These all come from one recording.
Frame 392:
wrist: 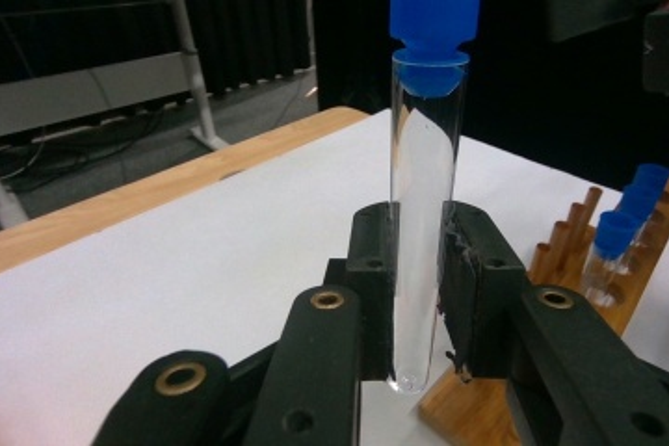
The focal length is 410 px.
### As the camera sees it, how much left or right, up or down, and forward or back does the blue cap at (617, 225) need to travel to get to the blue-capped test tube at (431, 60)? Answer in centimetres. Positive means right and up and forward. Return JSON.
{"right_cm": -9.9, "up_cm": 2.7, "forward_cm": -11.7}

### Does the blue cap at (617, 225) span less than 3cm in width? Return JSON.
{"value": true}

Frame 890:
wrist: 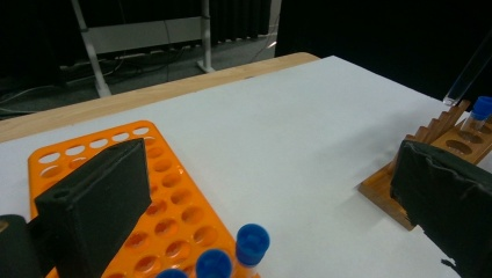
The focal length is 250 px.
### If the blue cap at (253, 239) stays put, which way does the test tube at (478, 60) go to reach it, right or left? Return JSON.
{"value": "left"}

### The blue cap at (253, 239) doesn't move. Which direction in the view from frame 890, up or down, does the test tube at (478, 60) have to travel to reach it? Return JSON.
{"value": "down"}

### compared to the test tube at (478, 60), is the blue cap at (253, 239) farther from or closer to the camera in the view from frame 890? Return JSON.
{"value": "closer"}

